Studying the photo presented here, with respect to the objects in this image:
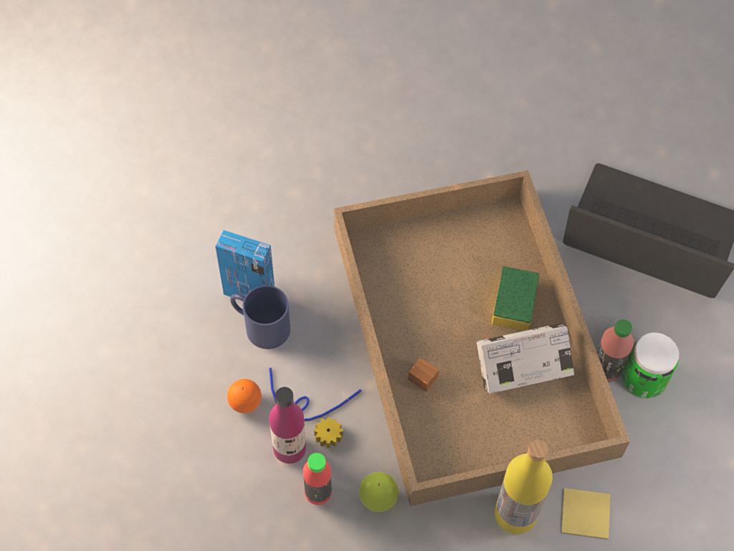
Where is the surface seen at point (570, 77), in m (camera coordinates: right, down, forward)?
(0.443, -0.432, 2.704)

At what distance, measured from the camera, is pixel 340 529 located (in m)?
2.184

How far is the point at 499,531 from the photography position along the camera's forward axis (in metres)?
2.186

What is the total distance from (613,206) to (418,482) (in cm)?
71.8

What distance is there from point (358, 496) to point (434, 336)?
1.155ft

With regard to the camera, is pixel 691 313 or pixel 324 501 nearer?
pixel 324 501

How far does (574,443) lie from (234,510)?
62.9 cm

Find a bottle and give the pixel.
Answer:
(524, 490)

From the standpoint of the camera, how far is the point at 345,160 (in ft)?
8.476

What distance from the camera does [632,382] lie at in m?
2.291

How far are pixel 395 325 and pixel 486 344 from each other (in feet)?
0.662

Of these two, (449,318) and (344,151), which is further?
(344,151)

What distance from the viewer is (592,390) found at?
7.590ft

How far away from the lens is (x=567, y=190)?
2.554 meters

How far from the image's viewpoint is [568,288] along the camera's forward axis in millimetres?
2350

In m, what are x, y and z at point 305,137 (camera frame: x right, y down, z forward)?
(-0.129, -0.291, 2.612)

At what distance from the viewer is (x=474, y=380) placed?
2.330 meters

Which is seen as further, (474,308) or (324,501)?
(474,308)
